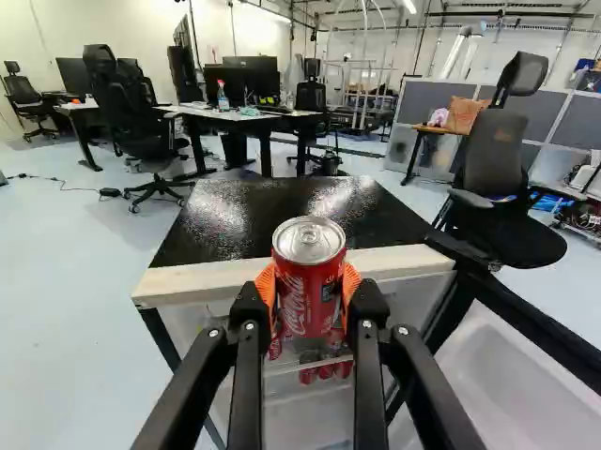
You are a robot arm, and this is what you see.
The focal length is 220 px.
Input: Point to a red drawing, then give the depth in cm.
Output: The camera can't see the red drawing from here.
Input: Length of the straight line joining the spot at pixel (x=518, y=389) and the spot at pixel (x=106, y=365), in cm? Round it.
Output: Approximately 132 cm.
